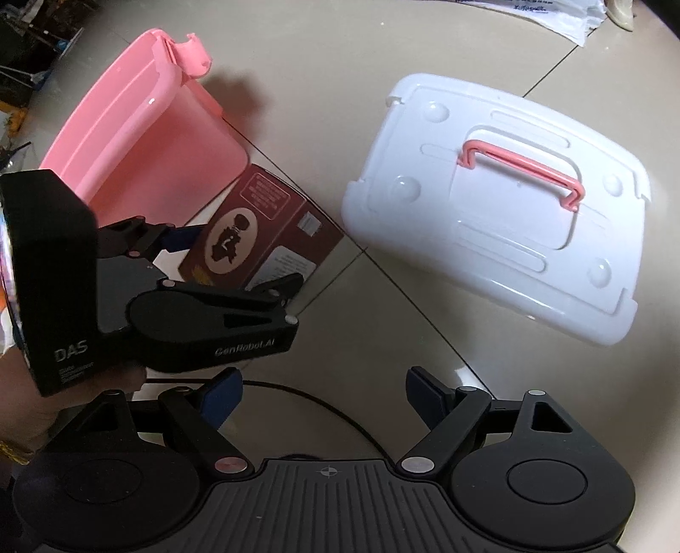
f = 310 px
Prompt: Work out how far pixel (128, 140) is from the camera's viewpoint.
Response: ~7.3 in

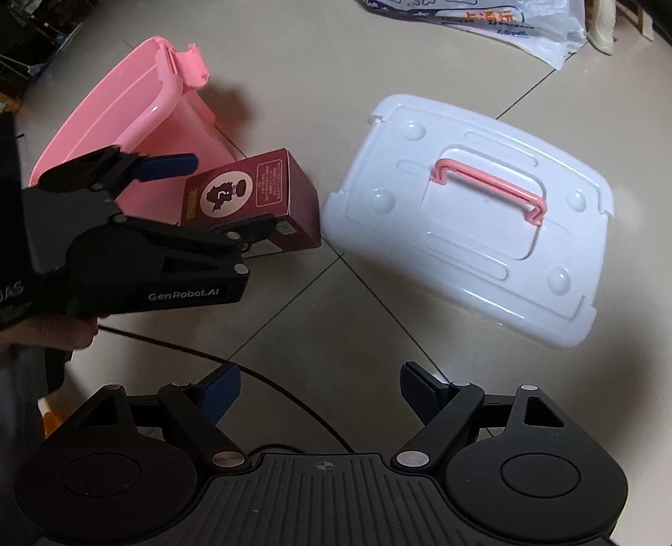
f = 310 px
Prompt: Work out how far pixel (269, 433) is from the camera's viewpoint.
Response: ~11.4 in

